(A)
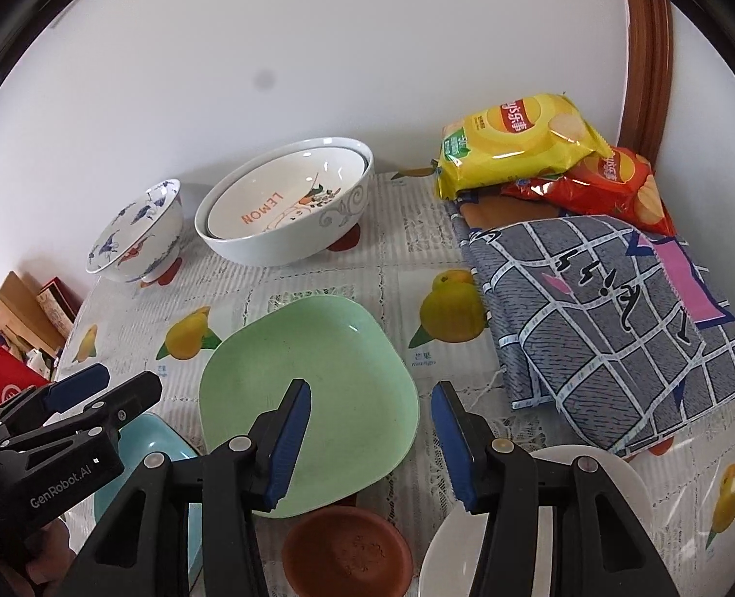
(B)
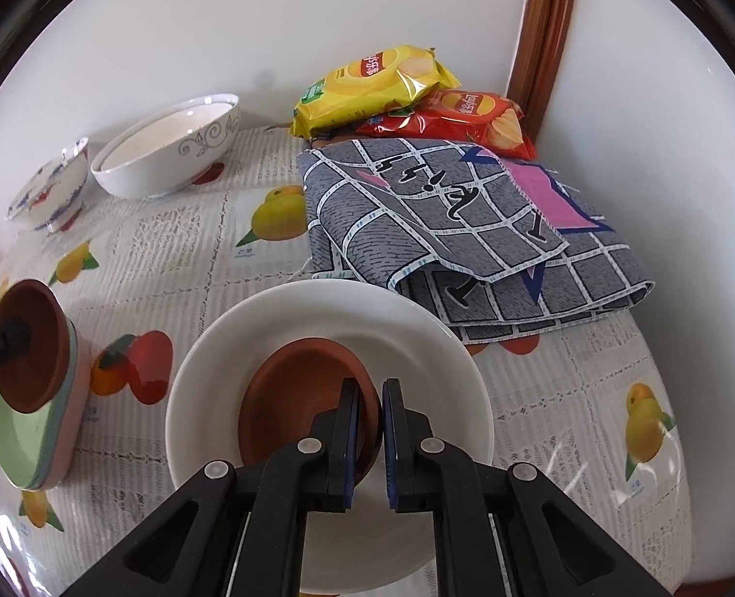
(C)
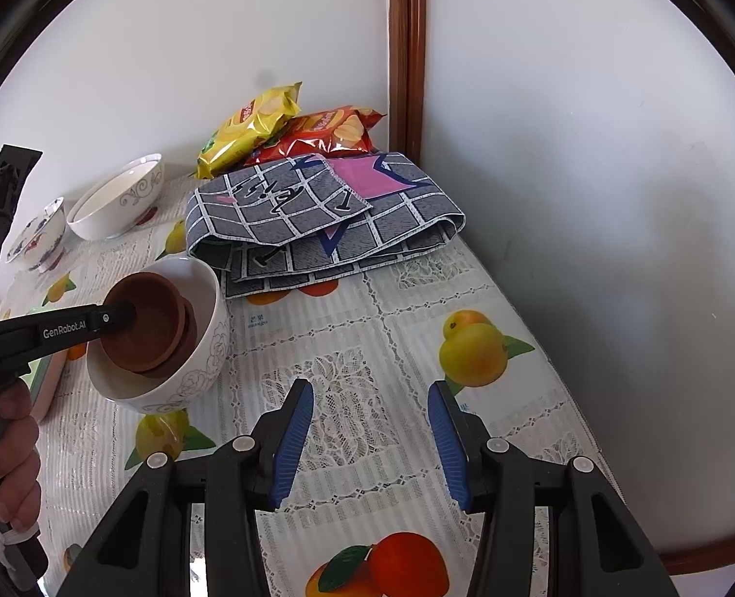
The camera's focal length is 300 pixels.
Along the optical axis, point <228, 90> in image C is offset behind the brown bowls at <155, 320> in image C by 0.213m.
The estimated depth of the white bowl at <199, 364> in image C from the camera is 0.150m.
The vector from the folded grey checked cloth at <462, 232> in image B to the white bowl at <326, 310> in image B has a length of 0.113m.
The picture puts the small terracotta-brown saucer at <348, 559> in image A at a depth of 0.126m.
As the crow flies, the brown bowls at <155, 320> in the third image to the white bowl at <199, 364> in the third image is 0.072m.
